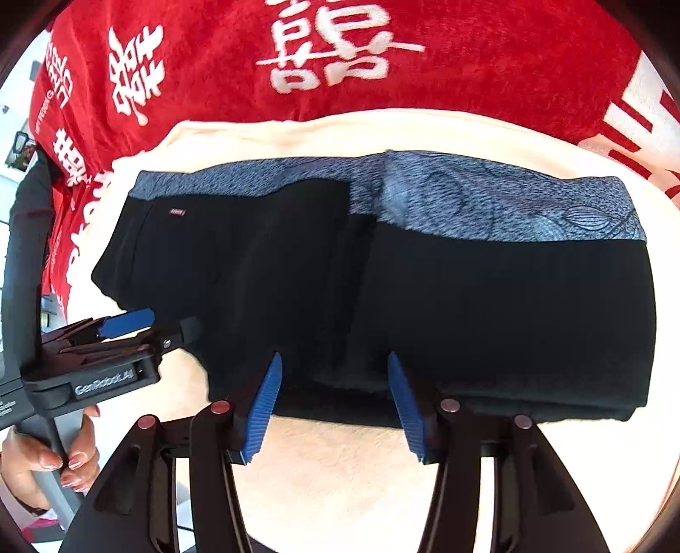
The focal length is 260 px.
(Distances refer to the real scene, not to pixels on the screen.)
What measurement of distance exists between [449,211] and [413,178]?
1.17 inches

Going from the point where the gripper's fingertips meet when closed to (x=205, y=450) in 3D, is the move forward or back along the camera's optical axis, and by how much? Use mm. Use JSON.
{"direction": "back", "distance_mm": 75}

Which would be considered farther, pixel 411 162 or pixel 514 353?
pixel 411 162

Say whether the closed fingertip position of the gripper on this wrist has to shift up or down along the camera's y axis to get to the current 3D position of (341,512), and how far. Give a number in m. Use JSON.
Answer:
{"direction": "down", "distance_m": 0.126}

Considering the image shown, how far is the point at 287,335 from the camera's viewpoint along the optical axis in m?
0.160

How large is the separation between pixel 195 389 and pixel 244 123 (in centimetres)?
33.0

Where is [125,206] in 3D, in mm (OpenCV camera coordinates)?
(-314, -124, 284)

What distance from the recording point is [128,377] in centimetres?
9.2

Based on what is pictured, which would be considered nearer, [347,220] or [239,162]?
[347,220]

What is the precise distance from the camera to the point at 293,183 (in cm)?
19.8

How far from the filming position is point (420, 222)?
0.445 feet

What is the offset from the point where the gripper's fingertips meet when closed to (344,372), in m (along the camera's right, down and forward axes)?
(0.004, 0.008, 0.006)

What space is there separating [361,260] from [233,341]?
112 mm

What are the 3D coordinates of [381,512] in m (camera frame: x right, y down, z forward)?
(0.033, 0.156, 0.132)

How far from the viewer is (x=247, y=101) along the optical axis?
9.95 inches

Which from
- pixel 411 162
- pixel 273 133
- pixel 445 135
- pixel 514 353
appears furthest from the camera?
pixel 273 133

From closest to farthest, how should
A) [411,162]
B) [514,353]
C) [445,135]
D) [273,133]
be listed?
[514,353] < [411,162] < [445,135] < [273,133]

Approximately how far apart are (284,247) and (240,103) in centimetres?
24.1

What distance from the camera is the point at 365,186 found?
0.163 metres

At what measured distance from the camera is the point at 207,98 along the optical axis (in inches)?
9.91

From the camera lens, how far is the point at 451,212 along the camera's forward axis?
0.427 ft

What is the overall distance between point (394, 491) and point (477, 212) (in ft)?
0.601

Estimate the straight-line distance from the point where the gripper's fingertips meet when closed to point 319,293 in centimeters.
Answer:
4.6

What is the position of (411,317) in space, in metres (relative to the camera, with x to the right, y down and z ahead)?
(0.038, 0.014, 0.125)

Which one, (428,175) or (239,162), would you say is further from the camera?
(239,162)

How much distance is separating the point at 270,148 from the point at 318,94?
0.092m

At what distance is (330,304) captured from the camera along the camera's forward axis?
152 millimetres
